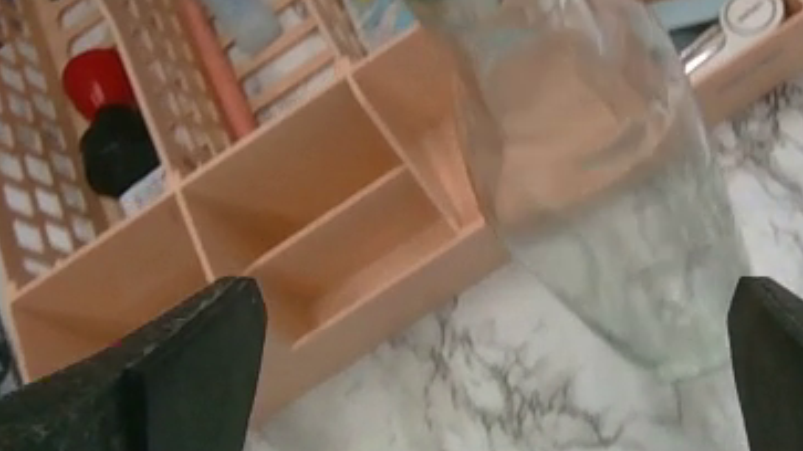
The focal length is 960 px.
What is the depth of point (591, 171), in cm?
20.0
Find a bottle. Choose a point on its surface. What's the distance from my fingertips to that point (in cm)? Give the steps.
Where the fingertips would meet: pixel (500, 298), depth ≈ 14.9 cm
Bottle: pixel (596, 182), depth ≈ 20.2 cm
Ahead = object depth - fingertip depth = 20.2 - 14.9 = 5.3 cm
Right of the fingertips ≈ 1.8 cm
Down from the fingertips ≈ -1.8 cm
Straight-line distance = sqrt(ahead^2 + right^2 + down^2) = sqrt(5.3^2 + 1.8^2 + (-1.8)^2) = 5.9 cm
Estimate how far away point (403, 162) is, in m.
0.368
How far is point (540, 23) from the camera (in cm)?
16.6
